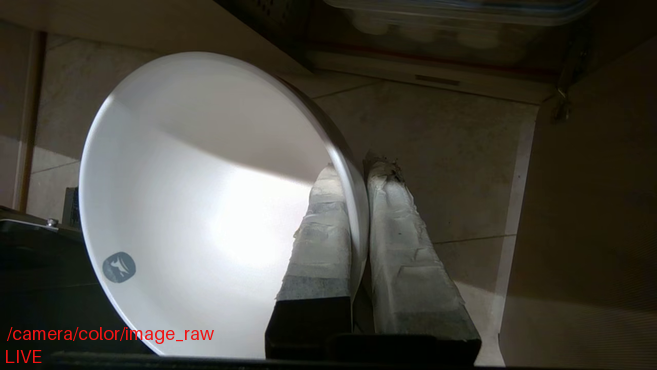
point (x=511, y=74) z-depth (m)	0.483
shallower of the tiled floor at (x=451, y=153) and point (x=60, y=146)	tiled floor at (x=451, y=153)
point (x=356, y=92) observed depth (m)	0.666
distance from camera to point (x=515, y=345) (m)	0.484
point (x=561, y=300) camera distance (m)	0.340
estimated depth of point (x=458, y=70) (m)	0.504
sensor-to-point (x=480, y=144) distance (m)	0.597
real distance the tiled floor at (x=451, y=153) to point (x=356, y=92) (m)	0.221
